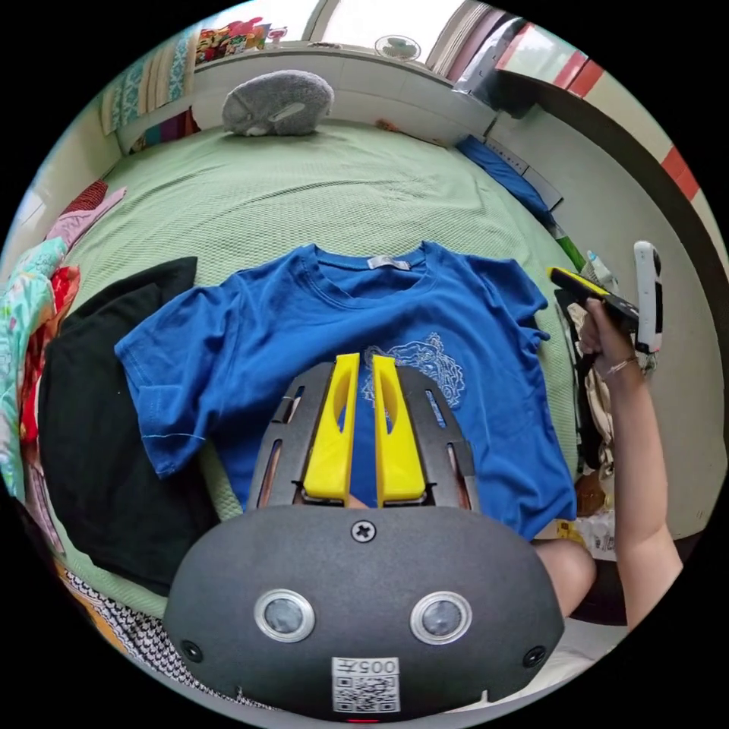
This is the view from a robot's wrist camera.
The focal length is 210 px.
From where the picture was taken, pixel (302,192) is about 34.1 cm away.
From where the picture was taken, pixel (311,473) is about 6.6 cm away.
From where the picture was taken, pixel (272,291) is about 23.9 cm away.
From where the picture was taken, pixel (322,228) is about 31.6 cm away.
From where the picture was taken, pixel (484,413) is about 27.2 cm away.
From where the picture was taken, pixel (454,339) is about 30.0 cm away.
